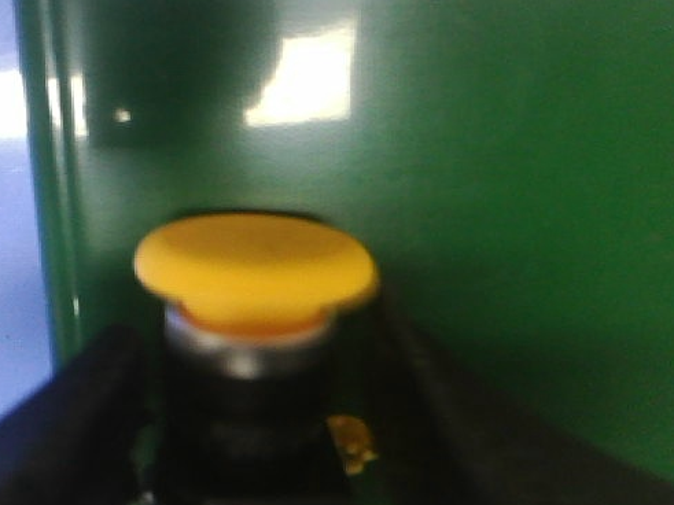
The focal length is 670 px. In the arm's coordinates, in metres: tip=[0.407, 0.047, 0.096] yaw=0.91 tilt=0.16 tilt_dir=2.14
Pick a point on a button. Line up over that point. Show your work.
Button: at (254, 271)
Where the gripper would land: (252, 405)
Error right in the image: about -0.002 m
Error up in the image: about 0.027 m
Image right, in the arm's axes = (cos(yaw), sin(yaw)) = (cos(0.91), sin(0.91)) = (0.614, 0.790)
Image up, in the arm's axes = (-sin(yaw), cos(yaw)) = (-0.790, 0.614)
Move = error right * image right + error up * image up = -0.002 * (0.614, 0.790) + 0.027 * (-0.790, 0.614) = (-0.023, 0.015) m
New position = tip + move = (0.407, 0.047) + (-0.023, 0.015) = (0.384, 0.062) m
Distance to move = sqrt((-0.023)^2 + 0.015^2) = 0.027 m
Lined up before moving (within 0.02 m)? 0.027 >= 0.02, so no
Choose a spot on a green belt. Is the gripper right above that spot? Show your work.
Green belt: at (474, 184)
Where the gripper would land: (252, 405)
Error right in the image: about 0.039 m
Error up in the image: about 0.038 m
Image right, in the arm's axes = (cos(yaw), sin(yaw)) = (cos(0.91), sin(0.91)) = (0.614, 0.790)
Image up, in the arm's axes = (-sin(yaw), cos(yaw)) = (-0.790, 0.614)
Move = error right * image right + error up * image up = 0.039 * (0.614, 0.790) + 0.038 * (-0.790, 0.614) = (-0.006, 0.054) m
New position = tip + move = (0.407, 0.047) + (-0.006, 0.054) = (0.401, 0.101) m
Distance to move = sqrt((-0.006)^2 + 0.054^2) = 0.054 m
Lined up (within 0.02 m)? 0.054 >= 0.02, so no
